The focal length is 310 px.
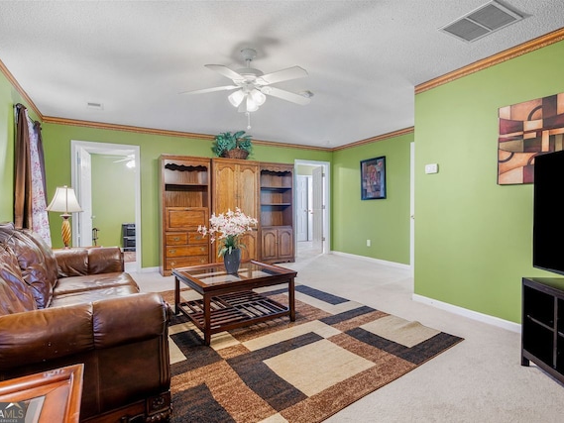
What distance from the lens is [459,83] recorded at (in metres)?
3.08

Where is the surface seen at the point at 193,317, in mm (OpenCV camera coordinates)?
(-805, 968, 2800)

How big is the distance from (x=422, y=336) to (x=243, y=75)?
2.63 m

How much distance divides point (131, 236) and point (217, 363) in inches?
241

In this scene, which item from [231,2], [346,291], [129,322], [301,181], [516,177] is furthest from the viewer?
[301,181]

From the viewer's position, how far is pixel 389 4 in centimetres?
202

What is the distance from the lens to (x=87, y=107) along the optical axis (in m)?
4.01

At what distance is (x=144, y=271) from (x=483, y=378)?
15.7 ft

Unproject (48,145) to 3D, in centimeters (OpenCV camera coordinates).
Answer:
(-347, -98, 453)

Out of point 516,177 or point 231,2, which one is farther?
point 516,177

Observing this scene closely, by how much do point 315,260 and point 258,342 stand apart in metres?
3.94

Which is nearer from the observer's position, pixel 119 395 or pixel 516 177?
pixel 119 395

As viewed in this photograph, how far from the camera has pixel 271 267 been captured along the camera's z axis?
3226 millimetres

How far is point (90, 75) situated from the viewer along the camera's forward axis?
10.0ft

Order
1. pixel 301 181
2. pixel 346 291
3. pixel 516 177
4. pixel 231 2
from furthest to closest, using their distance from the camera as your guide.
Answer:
1. pixel 301 181
2. pixel 346 291
3. pixel 516 177
4. pixel 231 2

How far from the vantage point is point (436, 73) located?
311cm

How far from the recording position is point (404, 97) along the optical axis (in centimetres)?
377

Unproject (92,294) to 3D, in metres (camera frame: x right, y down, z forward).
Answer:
(-1.41, 0.62, 2.29)

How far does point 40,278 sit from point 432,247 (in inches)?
141

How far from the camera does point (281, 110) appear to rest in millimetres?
4239

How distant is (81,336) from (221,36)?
7.19 ft

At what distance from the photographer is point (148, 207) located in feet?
17.0

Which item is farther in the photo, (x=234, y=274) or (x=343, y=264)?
(x=343, y=264)
